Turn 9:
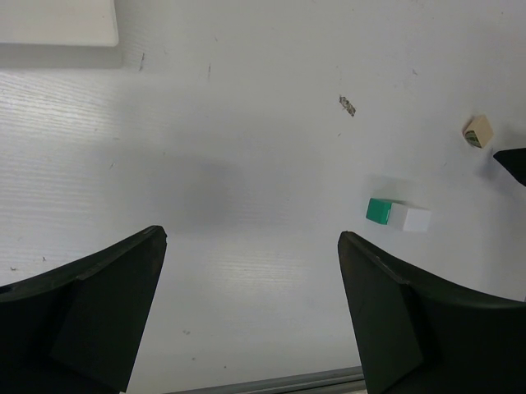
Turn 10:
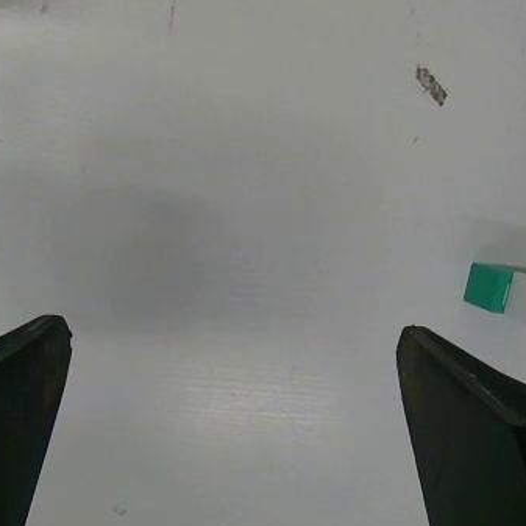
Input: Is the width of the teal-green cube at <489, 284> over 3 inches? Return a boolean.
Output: False
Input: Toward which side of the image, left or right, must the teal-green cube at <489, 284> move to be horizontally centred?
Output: Left
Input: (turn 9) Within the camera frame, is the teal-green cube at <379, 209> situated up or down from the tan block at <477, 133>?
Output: Down
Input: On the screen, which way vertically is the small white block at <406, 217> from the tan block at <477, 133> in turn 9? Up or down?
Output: Down
